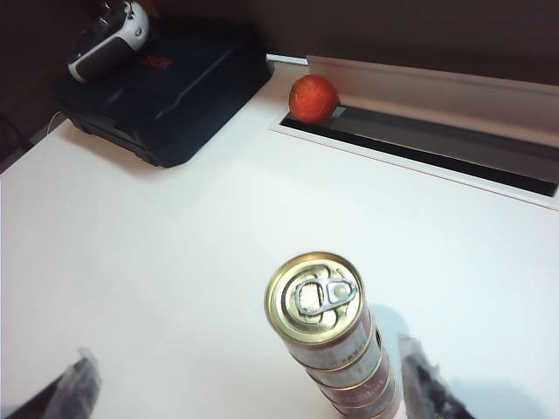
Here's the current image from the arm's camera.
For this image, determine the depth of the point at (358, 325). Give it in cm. 20.6 cm
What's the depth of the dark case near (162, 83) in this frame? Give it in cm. 65.2 cm
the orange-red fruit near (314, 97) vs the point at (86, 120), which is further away the point at (86, 120)
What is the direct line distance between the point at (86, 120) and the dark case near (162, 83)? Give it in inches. 7.8 in
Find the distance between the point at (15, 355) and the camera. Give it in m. 0.508 m
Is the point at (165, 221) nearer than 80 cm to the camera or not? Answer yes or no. yes
